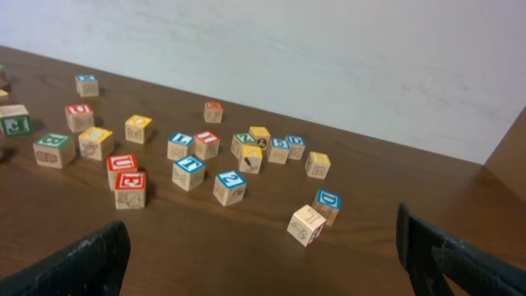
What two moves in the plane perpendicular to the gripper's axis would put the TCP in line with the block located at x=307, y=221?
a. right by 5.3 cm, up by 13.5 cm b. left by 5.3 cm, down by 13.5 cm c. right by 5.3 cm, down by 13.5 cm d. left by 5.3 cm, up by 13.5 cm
c. right by 5.3 cm, down by 13.5 cm
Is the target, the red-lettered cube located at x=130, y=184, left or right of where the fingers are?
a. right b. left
b. left
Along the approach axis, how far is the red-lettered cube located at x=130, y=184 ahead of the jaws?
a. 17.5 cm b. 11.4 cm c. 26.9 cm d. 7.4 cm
a. 17.5 cm
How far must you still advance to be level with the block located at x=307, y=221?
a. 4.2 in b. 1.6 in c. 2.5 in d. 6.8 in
d. 6.8 in
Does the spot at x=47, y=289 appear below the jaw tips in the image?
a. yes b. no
a. yes
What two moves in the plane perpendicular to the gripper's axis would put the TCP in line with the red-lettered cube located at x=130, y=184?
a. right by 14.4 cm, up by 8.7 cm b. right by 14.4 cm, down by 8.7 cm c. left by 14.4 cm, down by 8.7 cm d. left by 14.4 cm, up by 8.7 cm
c. left by 14.4 cm, down by 8.7 cm
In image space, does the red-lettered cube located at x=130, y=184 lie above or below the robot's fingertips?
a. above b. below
a. above
